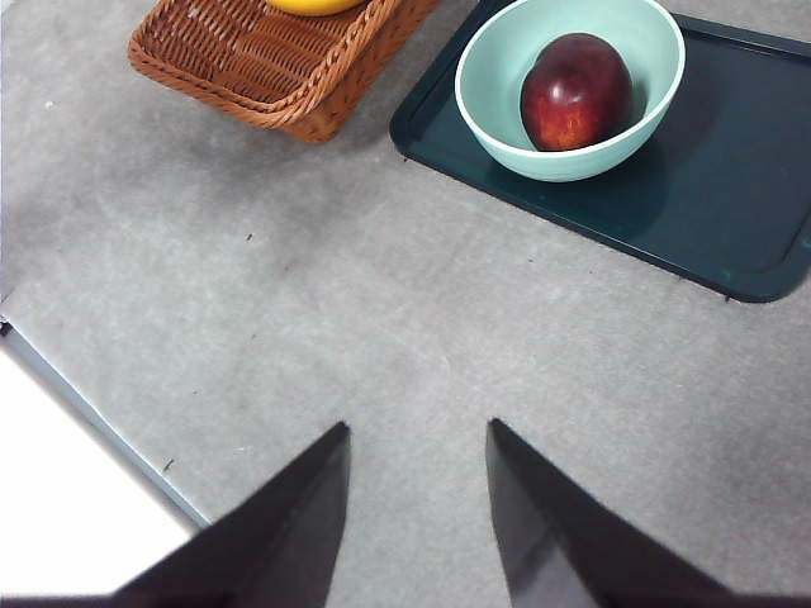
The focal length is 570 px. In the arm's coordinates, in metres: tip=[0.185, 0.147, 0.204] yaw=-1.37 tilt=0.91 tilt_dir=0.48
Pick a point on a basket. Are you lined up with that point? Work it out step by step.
Basket: pixel (274, 69)
Going straight down, the gripper lands at: (537, 536)
Error right in the image ≈ -0.174 m
Error up in the image ≈ 0.349 m
Image right, in the arm's axes = (cos(yaw), sin(yaw)) = (cos(-1.37), sin(-1.37)) = (0.199, -0.980)
Image up, in the arm's axes = (-sin(yaw), cos(yaw)) = (0.980, 0.199)
Move = error right × image right + error up × image up = -0.174 × (0.199, -0.980) + 0.349 × (0.980, 0.199) = (0.307, 0.240) m
Goal = tip + move = (0.185, 0.147) + (0.307, 0.240) = (0.492, 0.387) m
Length of the move = √(0.307² + 0.240²) = 0.390 m
Lined up (within 0.02 m)? 0.390 ≥ 0.02, so no
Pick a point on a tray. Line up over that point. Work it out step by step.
Tray: pixel (711, 203)
Going straight down, the gripper lands at: (537, 536)
Error right in the image ≈ 0.111 m
Error up in the image ≈ 0.167 m
Image right, in the arm's axes = (cos(yaw), sin(yaw)) = (cos(-1.37), sin(-1.37)) = (0.199, -0.980)
Image up, in the arm's axes = (-sin(yaw), cos(yaw)) = (0.980, 0.199)
Move = error right × image right + error up × image up = 0.111 × (0.199, -0.980) + 0.167 × (0.980, 0.199) = (0.186, -0.076) m
Goal = tip + move = (0.185, 0.147) + (0.186, -0.076) = (0.371, 0.071) m
Length of the move = √(0.186² + (-0.076)²) = 0.201 m
Lined up before the move (within 0.02 m)? 0.201 ≥ 0.02, so no
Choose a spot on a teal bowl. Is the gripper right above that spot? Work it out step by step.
Teal bowl: pixel (643, 32)
Going straight down, the gripper lands at: (537, 536)
Error right in the image ≈ 0.089 m
Error up in the image ≈ 0.256 m
Image right, in the arm's axes = (cos(yaw), sin(yaw)) = (cos(-1.37), sin(-1.37)) = (0.199, -0.980)
Image up, in the arm's axes = (-sin(yaw), cos(yaw)) = (0.980, 0.199)
Move = error right × image right + error up × image up = 0.089 × (0.199, -0.980) + 0.256 × (0.980, 0.199) = (0.269, -0.036) m
Goal = tip + move = (0.185, 0.147) + (0.269, -0.036) = (0.454, 0.111) m
Length of the move = √(0.269² + (-0.036)²) = 0.271 m
Lined up (within 0.02 m)? 0.271 ≥ 0.02, so no
